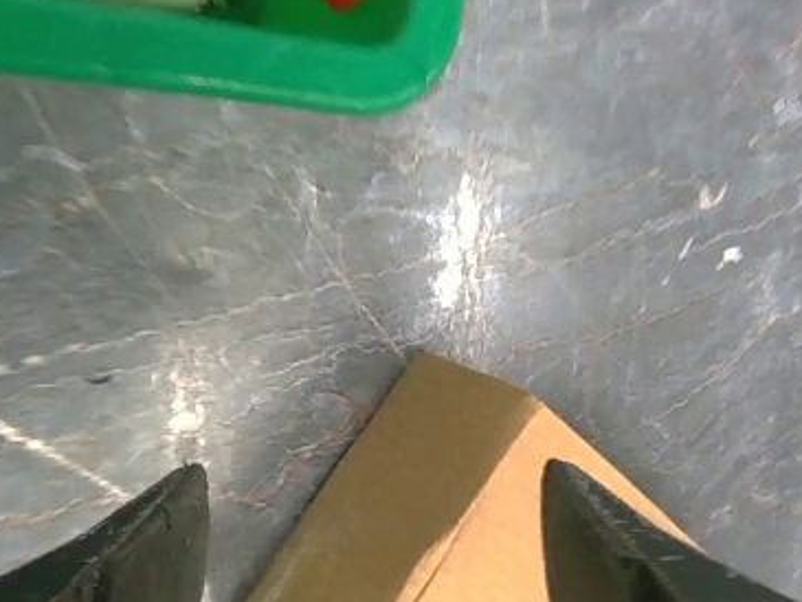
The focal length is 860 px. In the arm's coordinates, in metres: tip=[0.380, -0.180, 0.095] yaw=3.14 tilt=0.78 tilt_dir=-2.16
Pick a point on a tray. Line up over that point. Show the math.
Tray: at (108, 42)
Spot straight below the gripper: (218, 387)
Offset right in the picture: about -0.036 m
Offset up in the picture: about 0.073 m
Picture right, in the arm's axes = (cos(yaw), sin(yaw)) = (cos(3.14), sin(3.14)) = (-1.000, 0.002)
Picture up, in the arm's axes = (-sin(yaw), cos(yaw)) = (-0.002, -1.000)
Move = offset right * picture right + offset up * picture up = -0.036 * (-1.000, 0.002) + 0.073 * (-0.002, -1.000) = (0.036, -0.073) m
Target = tip + move = (0.380, -0.180) + (0.036, -0.073) = (0.416, -0.253) m
Length of the move = sqrt(0.036^2 + (-0.073)^2) = 0.081 m
Already lined up (within 0.02 m)? 0.081 >= 0.02, so no
